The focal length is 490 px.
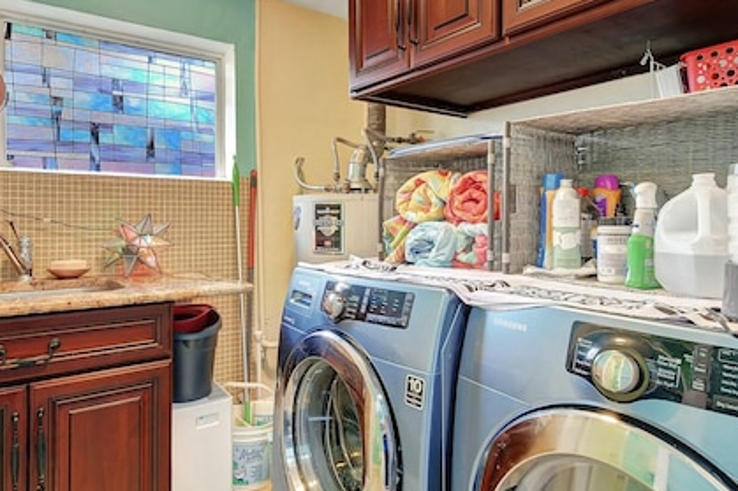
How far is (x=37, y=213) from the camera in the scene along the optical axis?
1.86m

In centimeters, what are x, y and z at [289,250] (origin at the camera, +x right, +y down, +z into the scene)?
(-43, 2, 260)

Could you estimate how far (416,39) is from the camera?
5.01 feet

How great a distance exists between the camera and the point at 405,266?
1575 millimetres

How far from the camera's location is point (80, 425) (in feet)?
4.65

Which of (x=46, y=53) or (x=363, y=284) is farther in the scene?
(x=46, y=53)

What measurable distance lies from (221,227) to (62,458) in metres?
1.19

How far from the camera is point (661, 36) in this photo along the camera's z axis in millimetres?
1289

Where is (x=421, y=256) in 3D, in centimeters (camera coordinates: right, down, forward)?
(16, 3, 159)

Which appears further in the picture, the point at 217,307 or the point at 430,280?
the point at 217,307

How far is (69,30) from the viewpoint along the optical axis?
1984 mm

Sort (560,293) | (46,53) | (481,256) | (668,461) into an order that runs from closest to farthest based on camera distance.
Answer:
(668,461), (560,293), (481,256), (46,53)

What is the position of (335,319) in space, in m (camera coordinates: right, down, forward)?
(-0.09, 0.19, 1.31)

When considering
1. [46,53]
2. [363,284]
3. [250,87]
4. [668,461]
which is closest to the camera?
[668,461]

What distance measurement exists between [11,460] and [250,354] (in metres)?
1.23

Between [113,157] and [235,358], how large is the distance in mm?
1124

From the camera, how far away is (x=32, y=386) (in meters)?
1.34

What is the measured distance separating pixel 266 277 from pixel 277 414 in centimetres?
106

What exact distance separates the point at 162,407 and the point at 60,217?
94cm

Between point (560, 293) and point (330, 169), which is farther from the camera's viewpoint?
point (330, 169)

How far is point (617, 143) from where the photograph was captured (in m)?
1.50

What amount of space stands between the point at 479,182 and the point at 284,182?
1302mm

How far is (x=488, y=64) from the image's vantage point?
1490mm
